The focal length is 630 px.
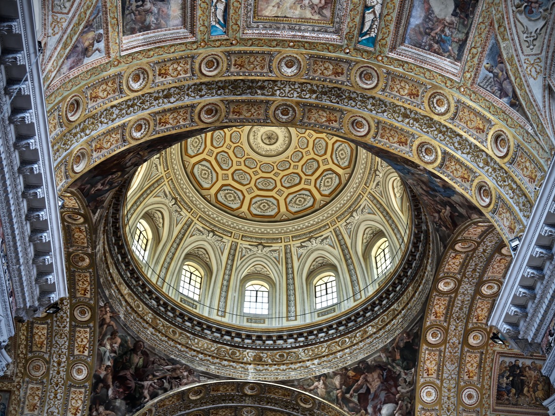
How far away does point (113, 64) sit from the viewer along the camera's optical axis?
1341 cm

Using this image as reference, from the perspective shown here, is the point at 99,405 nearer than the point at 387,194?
Yes

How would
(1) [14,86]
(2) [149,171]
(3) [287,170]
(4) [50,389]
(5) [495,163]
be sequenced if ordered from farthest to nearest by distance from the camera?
(3) [287,170]
(2) [149,171]
(4) [50,389]
(5) [495,163]
(1) [14,86]

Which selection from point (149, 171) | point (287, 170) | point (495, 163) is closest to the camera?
point (495, 163)

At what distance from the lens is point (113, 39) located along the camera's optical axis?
13.1 metres

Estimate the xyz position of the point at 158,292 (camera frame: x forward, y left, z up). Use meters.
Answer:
(21.39, 4.06, -2.90)

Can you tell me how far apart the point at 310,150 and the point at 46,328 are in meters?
12.8

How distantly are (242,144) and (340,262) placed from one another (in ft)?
21.4

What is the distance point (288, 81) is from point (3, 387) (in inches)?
486

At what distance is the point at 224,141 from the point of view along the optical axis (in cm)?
2613

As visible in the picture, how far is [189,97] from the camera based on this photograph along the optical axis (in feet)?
49.3

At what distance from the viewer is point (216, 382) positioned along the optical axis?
20.9 m

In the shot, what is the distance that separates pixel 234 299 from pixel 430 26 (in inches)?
542

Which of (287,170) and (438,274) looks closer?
(438,274)

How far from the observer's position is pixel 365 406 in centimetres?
2081

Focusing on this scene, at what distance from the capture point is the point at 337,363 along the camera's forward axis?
21.3 metres

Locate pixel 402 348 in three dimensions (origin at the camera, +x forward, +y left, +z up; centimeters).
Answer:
(2042, -407, -460)

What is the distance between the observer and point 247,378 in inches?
835

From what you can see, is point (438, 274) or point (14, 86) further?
point (438, 274)

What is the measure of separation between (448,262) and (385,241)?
16.0 feet

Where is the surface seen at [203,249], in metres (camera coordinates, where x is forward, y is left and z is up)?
(25.21, 2.98, -1.67)

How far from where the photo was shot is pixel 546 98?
480 inches

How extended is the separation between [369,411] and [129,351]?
8133mm
